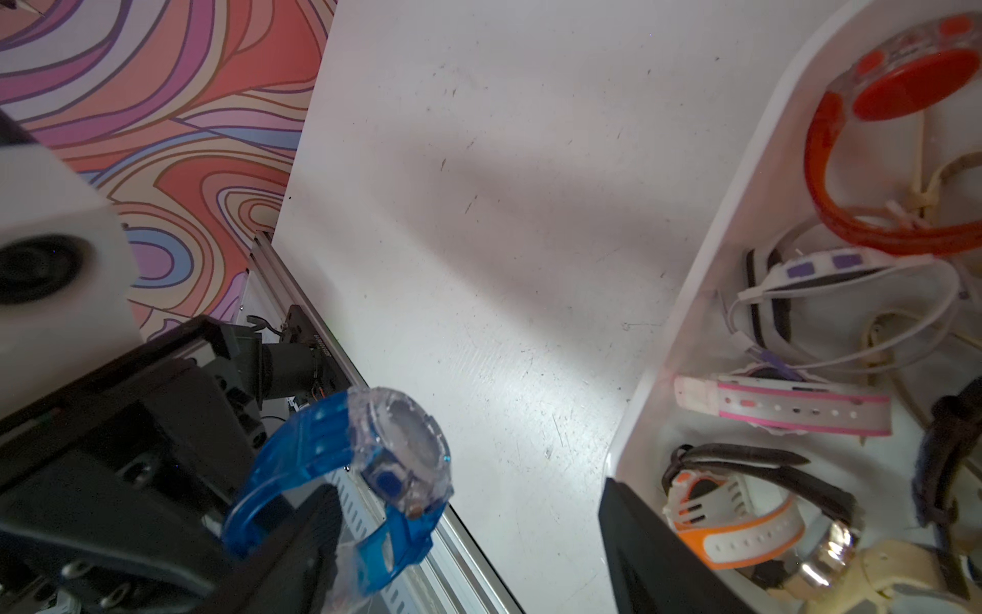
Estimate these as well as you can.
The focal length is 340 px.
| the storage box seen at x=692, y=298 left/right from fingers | 10 centimetres right |
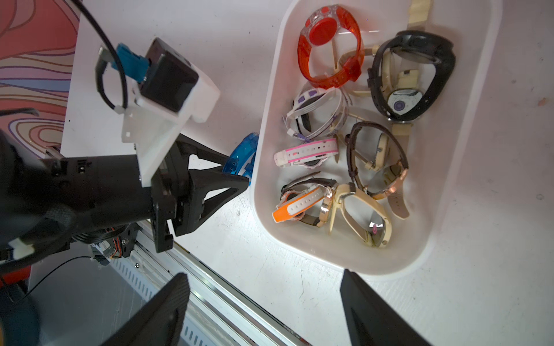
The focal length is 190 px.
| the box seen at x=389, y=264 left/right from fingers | 11 centimetres right |
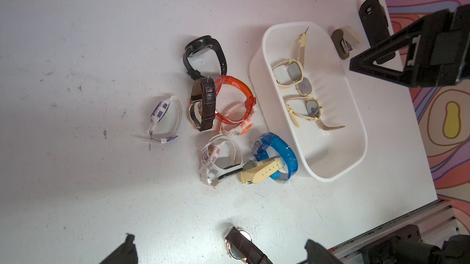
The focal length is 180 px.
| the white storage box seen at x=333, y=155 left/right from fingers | 23 centimetres right |
